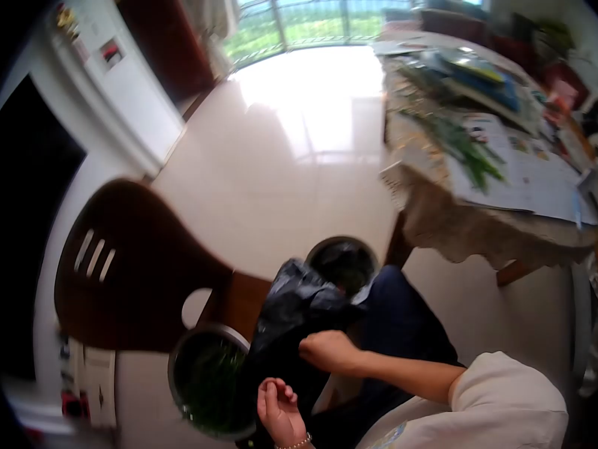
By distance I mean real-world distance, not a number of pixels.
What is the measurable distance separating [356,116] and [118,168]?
326.3 centimetres

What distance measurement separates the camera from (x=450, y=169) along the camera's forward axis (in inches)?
13.25

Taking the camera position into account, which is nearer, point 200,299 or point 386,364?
point 386,364

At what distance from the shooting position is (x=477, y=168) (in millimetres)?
318

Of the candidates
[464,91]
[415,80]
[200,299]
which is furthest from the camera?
[200,299]

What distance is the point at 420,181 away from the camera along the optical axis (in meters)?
0.36

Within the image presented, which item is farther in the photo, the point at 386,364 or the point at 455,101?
the point at 455,101

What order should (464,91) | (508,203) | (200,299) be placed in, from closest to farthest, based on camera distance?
(508,203) → (464,91) → (200,299)

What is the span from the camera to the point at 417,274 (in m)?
1.07

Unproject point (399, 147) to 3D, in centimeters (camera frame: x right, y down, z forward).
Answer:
(18.7, -14.9, 38.9)

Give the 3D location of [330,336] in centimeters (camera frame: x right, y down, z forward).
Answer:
(5.0, 18.9, 35.4)

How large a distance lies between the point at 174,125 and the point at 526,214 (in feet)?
7.48

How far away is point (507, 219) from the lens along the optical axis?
0.884ft

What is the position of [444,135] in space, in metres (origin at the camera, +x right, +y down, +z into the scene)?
(0.287, -0.188, 0.374)

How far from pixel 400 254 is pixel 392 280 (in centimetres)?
15.1

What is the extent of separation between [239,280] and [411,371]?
20.97 inches

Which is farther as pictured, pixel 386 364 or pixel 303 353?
pixel 303 353

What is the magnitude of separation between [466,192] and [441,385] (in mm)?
319

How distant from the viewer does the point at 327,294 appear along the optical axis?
0.44 metres

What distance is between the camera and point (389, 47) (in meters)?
0.62

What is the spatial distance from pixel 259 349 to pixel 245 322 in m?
0.14

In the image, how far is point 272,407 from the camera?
0.26 meters

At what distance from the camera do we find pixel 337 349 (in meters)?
0.32
